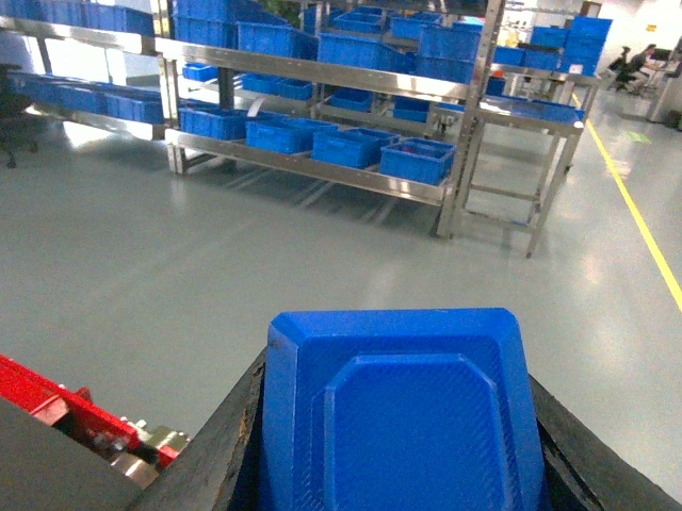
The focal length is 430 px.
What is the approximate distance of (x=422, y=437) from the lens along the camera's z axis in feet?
0.220

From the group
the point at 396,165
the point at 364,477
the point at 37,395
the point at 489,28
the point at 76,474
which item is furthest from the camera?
the point at 396,165

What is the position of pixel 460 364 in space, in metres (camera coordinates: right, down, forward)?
(0.018, 0.016, 0.069)

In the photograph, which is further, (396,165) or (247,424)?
(396,165)

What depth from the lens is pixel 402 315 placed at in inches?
2.91

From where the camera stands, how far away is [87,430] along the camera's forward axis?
0.455 meters

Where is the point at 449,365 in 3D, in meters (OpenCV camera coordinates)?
(0.016, 0.016, 0.069)

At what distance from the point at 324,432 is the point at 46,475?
0.441 m

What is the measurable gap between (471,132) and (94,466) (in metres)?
2.366

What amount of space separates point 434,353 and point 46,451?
46.5 cm

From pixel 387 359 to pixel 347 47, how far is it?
2.473 metres

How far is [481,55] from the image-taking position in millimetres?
2095

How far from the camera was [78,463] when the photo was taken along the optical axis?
15.51 inches

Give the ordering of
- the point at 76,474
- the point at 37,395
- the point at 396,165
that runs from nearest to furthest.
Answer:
the point at 76,474
the point at 37,395
the point at 396,165

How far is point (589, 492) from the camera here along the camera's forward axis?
0.198 ft

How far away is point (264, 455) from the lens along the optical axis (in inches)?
2.78

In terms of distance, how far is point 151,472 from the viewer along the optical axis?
427 millimetres

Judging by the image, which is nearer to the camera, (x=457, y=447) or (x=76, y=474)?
(x=457, y=447)

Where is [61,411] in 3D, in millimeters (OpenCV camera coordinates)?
(-303, 154, 452)

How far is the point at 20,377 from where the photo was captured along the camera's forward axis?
0.473 m

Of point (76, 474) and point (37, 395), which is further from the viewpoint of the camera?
point (37, 395)

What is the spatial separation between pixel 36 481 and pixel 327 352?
0.443m
